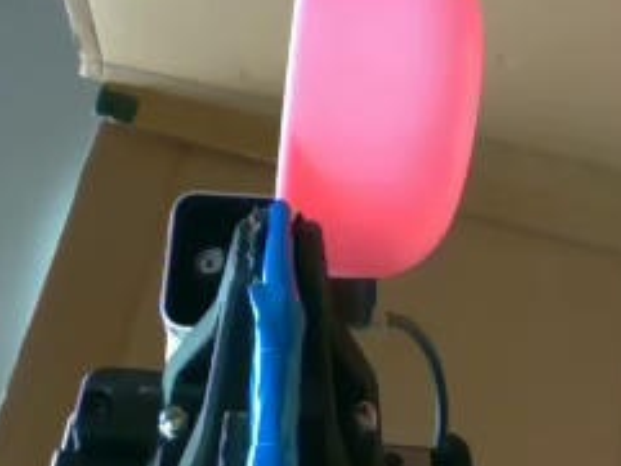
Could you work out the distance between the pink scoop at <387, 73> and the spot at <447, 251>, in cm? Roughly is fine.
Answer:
Estimated: 98 cm.
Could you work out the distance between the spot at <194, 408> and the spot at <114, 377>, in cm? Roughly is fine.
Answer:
Estimated: 4 cm.
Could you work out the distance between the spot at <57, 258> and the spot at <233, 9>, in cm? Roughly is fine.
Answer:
Estimated: 40 cm.
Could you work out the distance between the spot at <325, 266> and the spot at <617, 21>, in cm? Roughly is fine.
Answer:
Estimated: 83 cm.
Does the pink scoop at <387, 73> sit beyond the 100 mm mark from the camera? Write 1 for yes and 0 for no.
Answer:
1
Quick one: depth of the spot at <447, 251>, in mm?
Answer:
Around 1113 mm.
